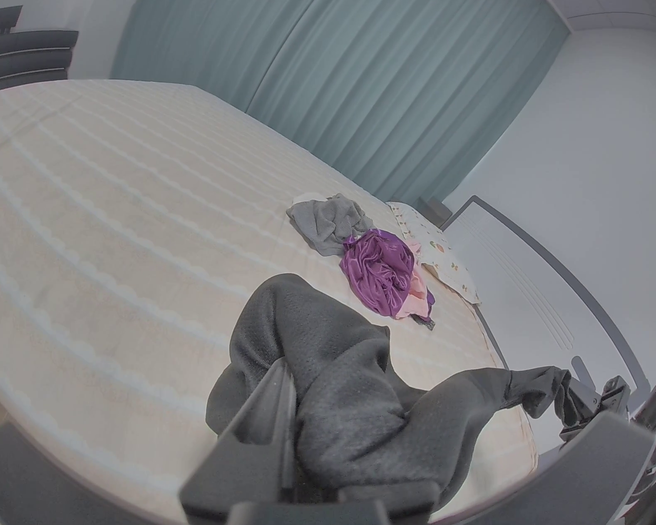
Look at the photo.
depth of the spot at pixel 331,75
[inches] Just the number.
46.3
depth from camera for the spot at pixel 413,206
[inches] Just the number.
69.5
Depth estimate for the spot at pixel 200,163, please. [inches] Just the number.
16.5
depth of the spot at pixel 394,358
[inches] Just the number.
15.0
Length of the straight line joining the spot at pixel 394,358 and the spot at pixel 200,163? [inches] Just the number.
23.1
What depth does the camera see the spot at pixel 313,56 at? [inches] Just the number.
43.2
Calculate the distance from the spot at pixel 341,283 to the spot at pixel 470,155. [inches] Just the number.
68.8
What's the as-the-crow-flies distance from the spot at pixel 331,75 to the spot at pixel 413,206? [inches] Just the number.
47.6
